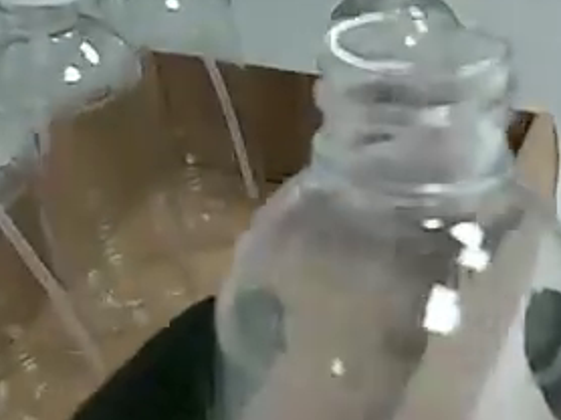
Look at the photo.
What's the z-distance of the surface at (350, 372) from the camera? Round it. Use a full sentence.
The camera's distance to the surface at (350, 372) comes out to 4 inches.
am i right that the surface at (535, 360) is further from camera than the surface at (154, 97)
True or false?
False.
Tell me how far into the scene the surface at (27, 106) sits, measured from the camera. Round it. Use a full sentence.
In this image, the depth of the surface at (27, 106) is roughly 10 inches.
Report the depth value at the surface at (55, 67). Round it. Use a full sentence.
From the viewpoint of this photo, the surface at (55, 67) is 9 inches away.
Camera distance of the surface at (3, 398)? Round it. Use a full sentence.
Relative to the camera, the surface at (3, 398) sits at a depth of 11 inches.
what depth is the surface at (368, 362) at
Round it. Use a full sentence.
The z-distance from the camera to the surface at (368, 362) is 4 inches.
